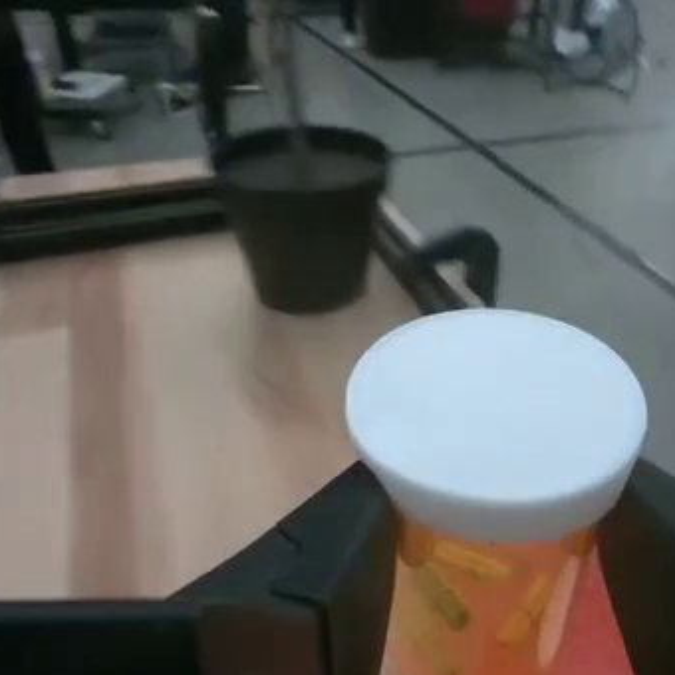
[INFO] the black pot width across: 0.09 meters
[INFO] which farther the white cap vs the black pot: The black pot
